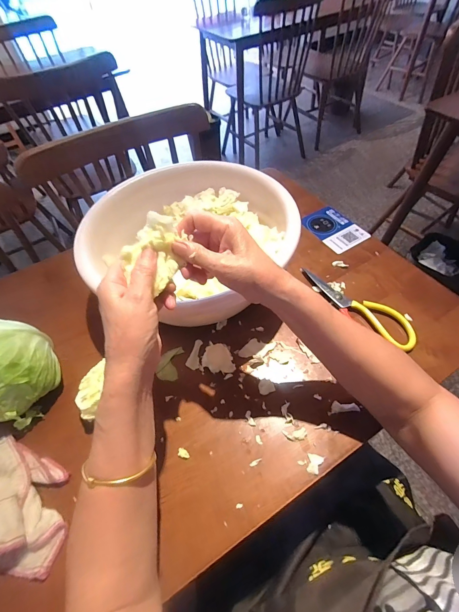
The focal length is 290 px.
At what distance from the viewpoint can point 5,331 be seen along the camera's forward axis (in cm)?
37.2

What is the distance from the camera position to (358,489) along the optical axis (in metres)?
0.509

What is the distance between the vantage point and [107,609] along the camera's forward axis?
230 mm

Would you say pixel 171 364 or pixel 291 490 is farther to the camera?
pixel 171 364

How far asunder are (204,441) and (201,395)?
0.062 metres

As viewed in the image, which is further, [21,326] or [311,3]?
[311,3]

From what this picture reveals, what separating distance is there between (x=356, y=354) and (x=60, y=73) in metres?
1.363

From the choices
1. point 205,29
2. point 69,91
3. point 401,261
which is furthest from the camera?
point 205,29

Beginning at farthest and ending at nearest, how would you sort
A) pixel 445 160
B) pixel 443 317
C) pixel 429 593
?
pixel 445 160 > pixel 443 317 > pixel 429 593

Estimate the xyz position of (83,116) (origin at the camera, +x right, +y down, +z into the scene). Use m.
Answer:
(-0.517, -0.672, 1.021)

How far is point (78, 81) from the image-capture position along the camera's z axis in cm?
107.0

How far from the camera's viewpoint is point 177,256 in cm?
29.0

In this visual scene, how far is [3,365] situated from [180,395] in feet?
0.734

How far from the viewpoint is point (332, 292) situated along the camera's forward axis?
49.6cm

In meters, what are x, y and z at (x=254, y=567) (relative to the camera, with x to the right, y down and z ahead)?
(0.041, 0.425, 0.469)

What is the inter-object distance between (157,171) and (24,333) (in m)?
0.346

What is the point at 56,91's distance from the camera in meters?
1.050

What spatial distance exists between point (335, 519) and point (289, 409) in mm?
258

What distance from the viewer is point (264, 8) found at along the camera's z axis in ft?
5.006

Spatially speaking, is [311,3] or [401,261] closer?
[401,261]

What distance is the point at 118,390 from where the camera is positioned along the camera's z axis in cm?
24.0

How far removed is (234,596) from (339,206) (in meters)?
2.040

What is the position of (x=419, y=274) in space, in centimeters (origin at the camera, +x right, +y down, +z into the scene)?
(33.6, -5.7, 51.1)
